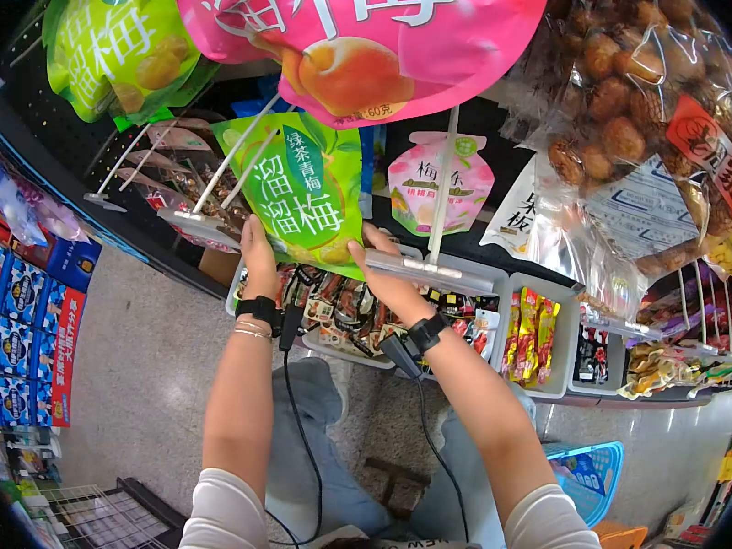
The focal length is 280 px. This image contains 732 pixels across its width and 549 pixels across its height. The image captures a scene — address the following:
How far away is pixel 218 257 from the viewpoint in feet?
2.080

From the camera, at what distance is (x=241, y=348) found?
0.322 meters

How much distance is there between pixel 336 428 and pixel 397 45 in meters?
0.894

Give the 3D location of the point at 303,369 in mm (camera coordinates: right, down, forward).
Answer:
(-126, 189, 536)

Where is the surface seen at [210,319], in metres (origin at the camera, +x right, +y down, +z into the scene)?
(-0.561, 0.161, 0.902)

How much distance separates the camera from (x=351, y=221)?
1.148 feet

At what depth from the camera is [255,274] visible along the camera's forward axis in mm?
386

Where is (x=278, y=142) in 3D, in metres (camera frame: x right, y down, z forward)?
(-0.103, -0.155, 0.295)

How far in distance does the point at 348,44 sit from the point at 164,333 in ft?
3.774

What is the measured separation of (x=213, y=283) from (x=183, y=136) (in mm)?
429

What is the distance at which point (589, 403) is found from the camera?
25.46 inches

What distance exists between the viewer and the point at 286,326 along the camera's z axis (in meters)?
0.398

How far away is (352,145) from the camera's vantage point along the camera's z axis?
0.887ft

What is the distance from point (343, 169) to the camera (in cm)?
29.7

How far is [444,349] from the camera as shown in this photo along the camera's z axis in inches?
12.95
